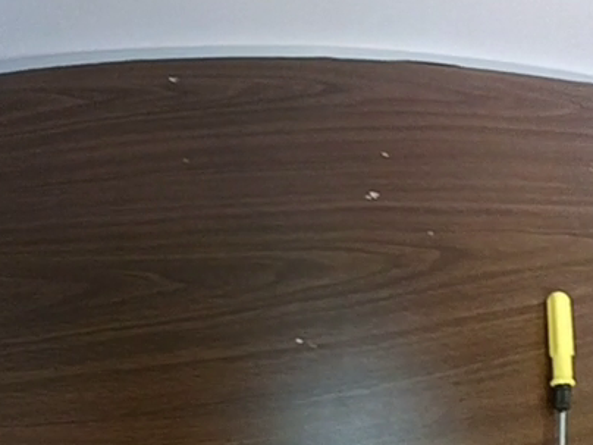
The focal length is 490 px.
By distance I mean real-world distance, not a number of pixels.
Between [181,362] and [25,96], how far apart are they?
0.293 metres

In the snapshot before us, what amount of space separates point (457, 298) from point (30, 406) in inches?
12.41

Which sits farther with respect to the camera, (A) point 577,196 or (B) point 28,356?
(A) point 577,196

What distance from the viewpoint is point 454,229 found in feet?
1.308

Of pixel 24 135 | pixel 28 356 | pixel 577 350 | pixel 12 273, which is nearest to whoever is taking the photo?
pixel 28 356

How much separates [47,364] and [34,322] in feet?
0.107

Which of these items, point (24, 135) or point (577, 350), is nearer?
point (577, 350)

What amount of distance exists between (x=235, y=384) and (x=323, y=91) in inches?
11.19

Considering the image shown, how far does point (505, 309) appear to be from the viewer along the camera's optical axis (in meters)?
0.365

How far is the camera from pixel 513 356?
34.3 centimetres

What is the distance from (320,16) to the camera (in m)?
0.475

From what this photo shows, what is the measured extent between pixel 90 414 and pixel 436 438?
0.228 metres

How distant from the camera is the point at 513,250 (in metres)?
0.398

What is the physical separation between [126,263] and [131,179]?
0.243 feet

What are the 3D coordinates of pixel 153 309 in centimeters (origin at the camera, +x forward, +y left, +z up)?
(32.2, 9.7, -5.8)

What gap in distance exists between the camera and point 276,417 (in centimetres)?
29.6

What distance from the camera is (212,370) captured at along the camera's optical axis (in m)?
0.306

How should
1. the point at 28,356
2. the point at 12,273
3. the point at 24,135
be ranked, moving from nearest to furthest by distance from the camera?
the point at 28,356
the point at 12,273
the point at 24,135

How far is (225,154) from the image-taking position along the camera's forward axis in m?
0.401

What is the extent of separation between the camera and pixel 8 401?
0.270 meters

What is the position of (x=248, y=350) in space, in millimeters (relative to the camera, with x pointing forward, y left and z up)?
(318, 32, -84)

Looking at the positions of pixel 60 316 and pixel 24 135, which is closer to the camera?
pixel 60 316

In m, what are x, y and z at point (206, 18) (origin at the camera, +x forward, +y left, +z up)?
(0.454, 0.089, 0.201)
